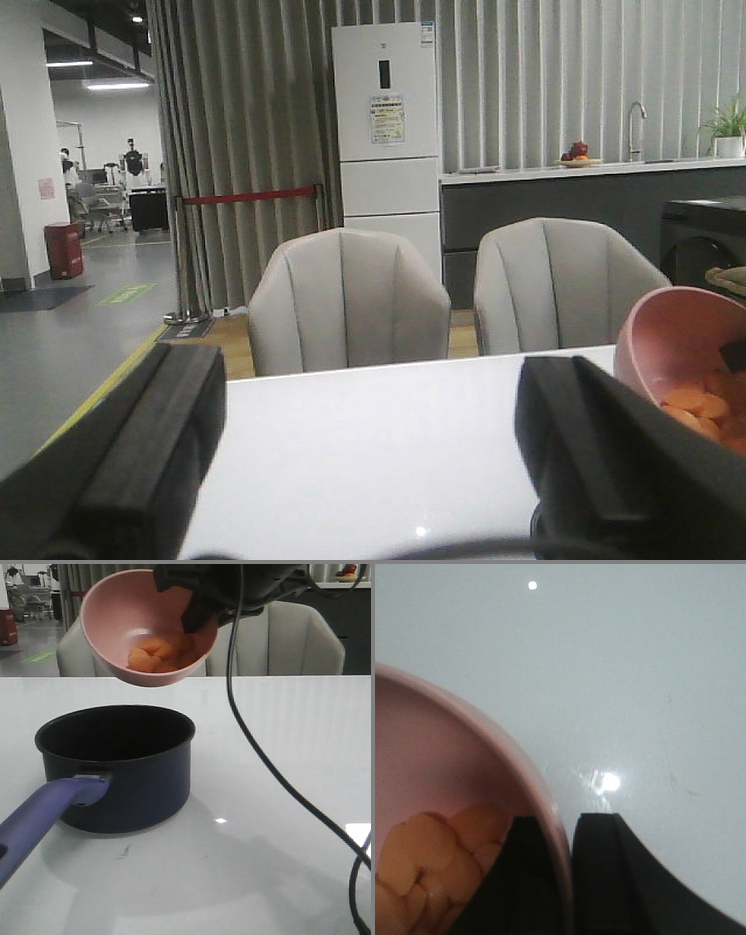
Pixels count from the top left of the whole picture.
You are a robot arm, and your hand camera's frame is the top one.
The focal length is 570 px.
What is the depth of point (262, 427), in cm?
76.3
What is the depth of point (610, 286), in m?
1.42
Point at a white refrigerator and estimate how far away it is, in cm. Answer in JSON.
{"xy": [387, 130], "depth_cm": 325.6}
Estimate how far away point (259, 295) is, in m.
1.32
